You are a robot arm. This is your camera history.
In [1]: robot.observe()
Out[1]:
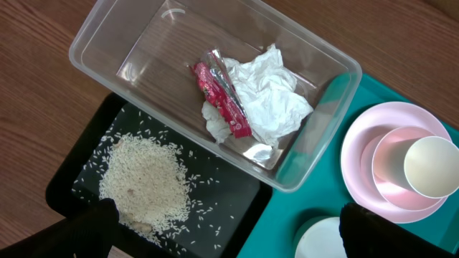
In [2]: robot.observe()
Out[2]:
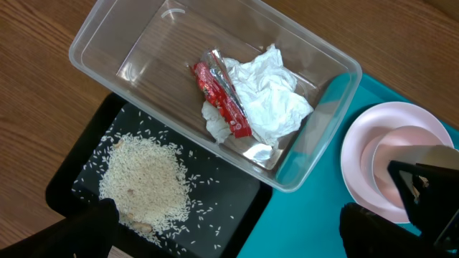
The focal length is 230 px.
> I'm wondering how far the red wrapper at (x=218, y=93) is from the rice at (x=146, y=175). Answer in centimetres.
16.6 centimeters
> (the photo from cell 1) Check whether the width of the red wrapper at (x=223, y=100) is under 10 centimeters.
Yes
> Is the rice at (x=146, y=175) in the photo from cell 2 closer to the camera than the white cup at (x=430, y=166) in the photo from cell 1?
No
